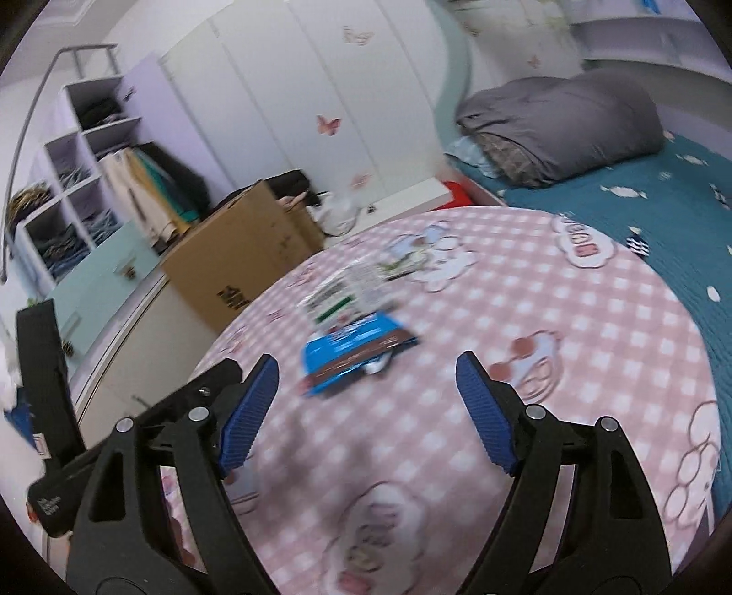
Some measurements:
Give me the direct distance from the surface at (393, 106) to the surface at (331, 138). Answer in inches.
My estimate is 14.2 in.
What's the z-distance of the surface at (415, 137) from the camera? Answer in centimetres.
Roughly 131.0 cm from the viewpoint.
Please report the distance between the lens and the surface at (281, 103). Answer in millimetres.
I'd say 1176 mm.
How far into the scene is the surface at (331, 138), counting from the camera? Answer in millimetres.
Looks like 1301 mm.
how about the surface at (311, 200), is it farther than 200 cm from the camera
no
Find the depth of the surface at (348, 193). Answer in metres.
About 1.473 m.
